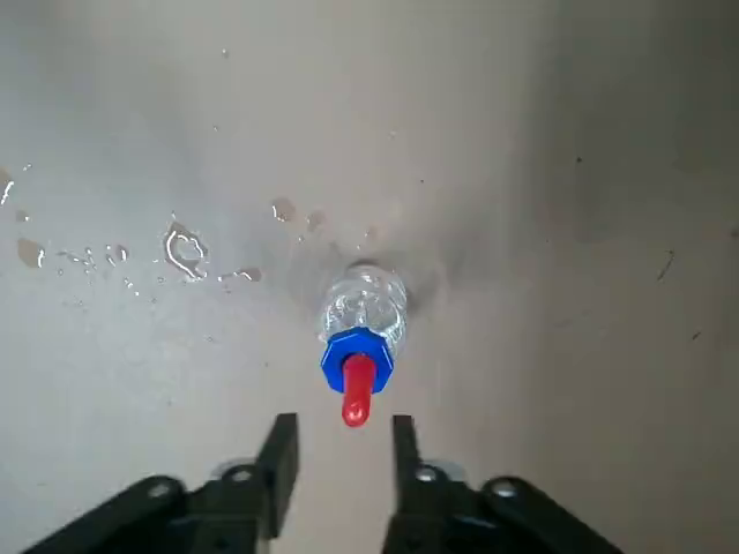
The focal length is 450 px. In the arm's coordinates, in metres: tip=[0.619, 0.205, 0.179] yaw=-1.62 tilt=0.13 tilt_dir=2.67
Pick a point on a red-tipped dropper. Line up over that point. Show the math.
Red-tipped dropper: pixel (360, 369)
Spot straight below the gripper: (357, 378)
Offset right in the image ≈ 0.001 m
Offset up in the image ≈ -0.001 m
Image right, in the arm's axes = (cos(yaw), sin(yaw)) = (cos(-1.62), sin(-1.62)) = (-0.049, -0.999)
Image up, in the arm's axes = (-sin(yaw), cos(yaw)) = (0.999, -0.049)
Move = offset right × image right + offset up × image up = 0.001 × (-0.049, -0.999) + (-0.001) × (0.999, -0.049) = (-0.001, -0.001) m
New position = tip + move = (0.619, 0.205) + (-0.001, -0.001) = (0.618, 0.204) m
Distance to move = √((-0.001)² + (-0.001)²) = 0.001 m
Lined up to begin with (within 0.02 m)? 0.001 < 0.02, so yes
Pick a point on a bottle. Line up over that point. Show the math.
Bottle: pixel (363, 322)
Spot straight below the gripper: (357, 378)
Offset right in the image ≈ 0.000 m
Offset up in the image ≈ 0.012 m
Image right, in the arm's axes = (cos(yaw), sin(yaw)) = (cos(-1.62), sin(-1.62)) = (-0.049, -0.999)
Image up, in the arm's axes = (-sin(yaw), cos(yaw)) = (0.999, -0.049)
Move = offset right × image right + offset up × image up = 0.000 × (-0.049, -0.999) + 0.012 × (0.999, -0.049) = (0.012, -0.001) m
New position = tip + move = (0.619, 0.205) + (0.012, -0.001) = (0.631, 0.204) m
Distance to move = √(0.012² + (-0.001)²) = 0.012 m
Lined up to begin with (within 0.02 m)? 0.012 < 0.02, so yes
